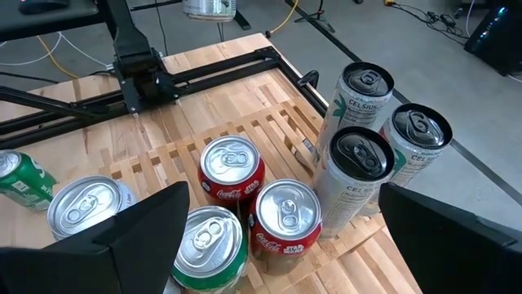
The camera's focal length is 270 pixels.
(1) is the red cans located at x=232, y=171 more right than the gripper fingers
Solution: No.
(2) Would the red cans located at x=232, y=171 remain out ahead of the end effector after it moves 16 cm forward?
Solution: No.
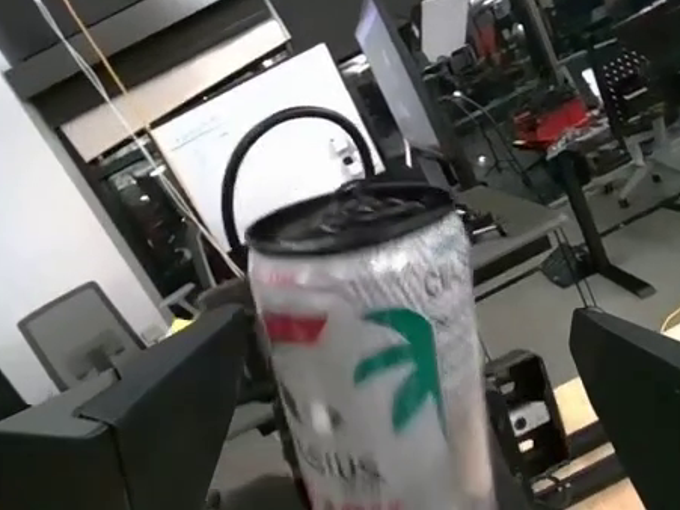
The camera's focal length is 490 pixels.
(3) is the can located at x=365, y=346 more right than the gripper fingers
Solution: No.
